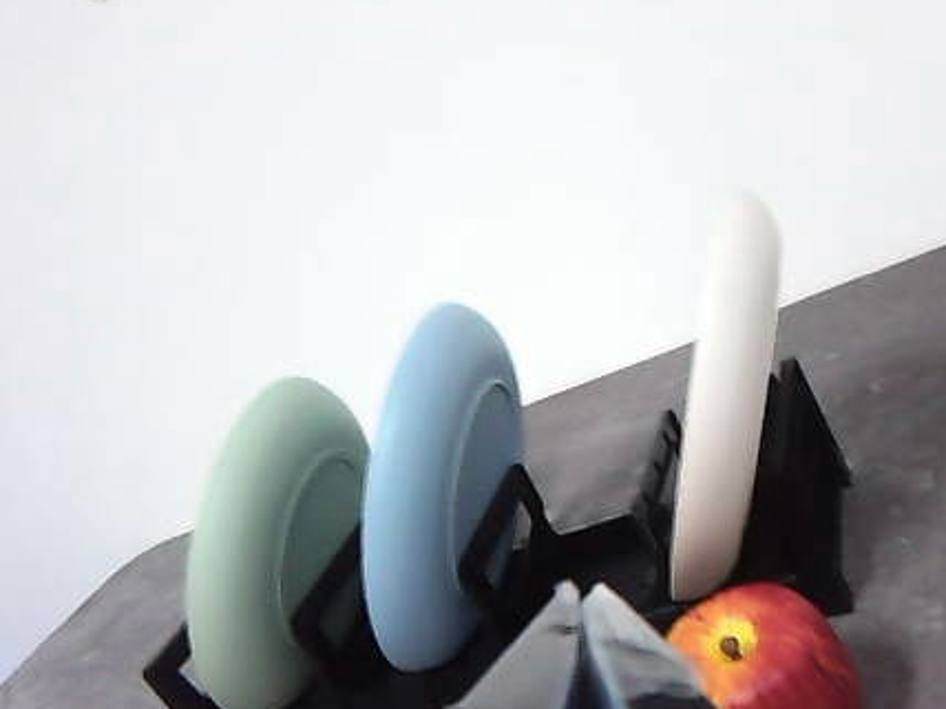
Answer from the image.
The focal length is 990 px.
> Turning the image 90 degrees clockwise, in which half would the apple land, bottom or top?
Bottom.
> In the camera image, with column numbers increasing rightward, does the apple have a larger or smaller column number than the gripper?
Larger.
